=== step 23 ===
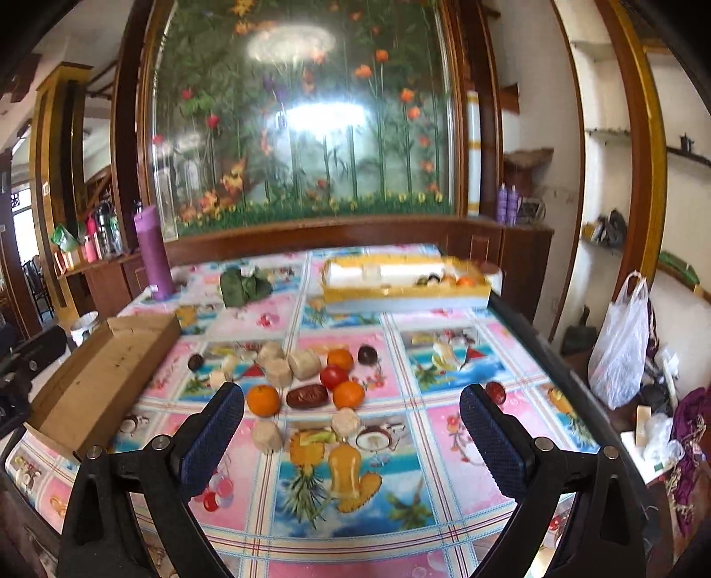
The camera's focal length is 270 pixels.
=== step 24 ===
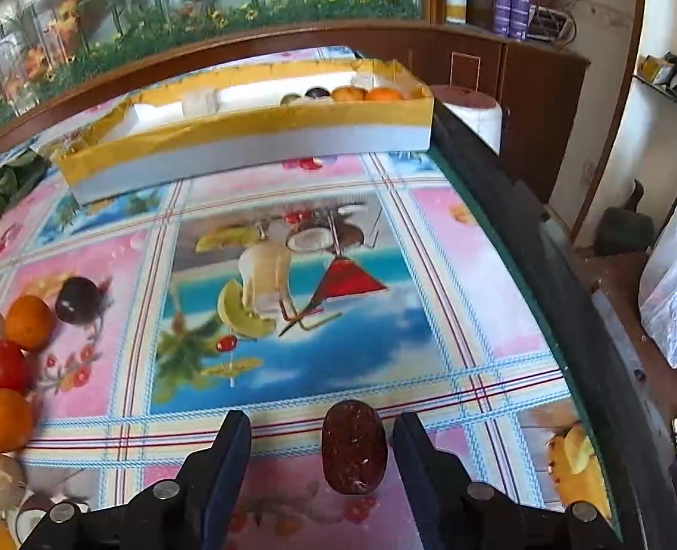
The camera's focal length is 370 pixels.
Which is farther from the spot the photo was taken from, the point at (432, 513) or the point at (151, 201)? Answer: point at (151, 201)
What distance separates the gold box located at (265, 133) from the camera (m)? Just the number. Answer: 0.237
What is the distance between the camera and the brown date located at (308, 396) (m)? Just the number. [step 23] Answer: 0.266
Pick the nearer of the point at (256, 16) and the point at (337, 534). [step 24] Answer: point at (337, 534)
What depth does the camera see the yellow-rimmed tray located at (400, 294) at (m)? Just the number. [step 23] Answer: 0.426
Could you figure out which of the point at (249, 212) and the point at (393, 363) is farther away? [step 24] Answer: point at (249, 212)
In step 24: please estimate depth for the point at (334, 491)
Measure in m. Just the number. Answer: 0.108
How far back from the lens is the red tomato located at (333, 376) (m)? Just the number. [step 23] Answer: 0.287
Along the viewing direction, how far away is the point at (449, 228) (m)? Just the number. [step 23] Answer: 1.413
